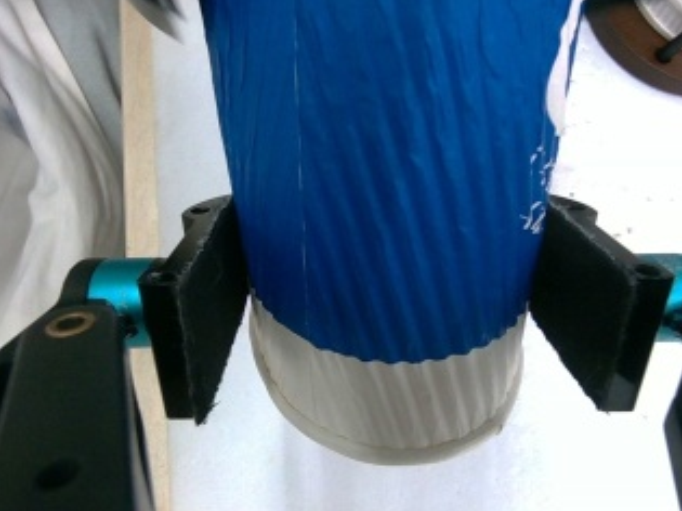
How much distance separates the camera from the point at (494, 85)? Use mm. No need to be exact.

63mm.

what depth is the point at (143, 293) at
Use mm. No need to be exact.

71mm.

The point at (3, 269) vs the point at (202, 380): how much deeper into the scene is the first? Use mm. No need to be exact.

147mm.

What is the distance between the camera and the point at (375, 167)? Use mm. No need to be exact.

67mm.

Are the camera and the point at (388, 35) separated by more than 30mm?

Yes.

Estimate the real-world distance between the point at (494, 85) and the point at (143, 293). Use mm. No need to be exact.

58mm.

How far back from the lens is the point at (371, 85)? Use mm. No need to be exact.

61mm.

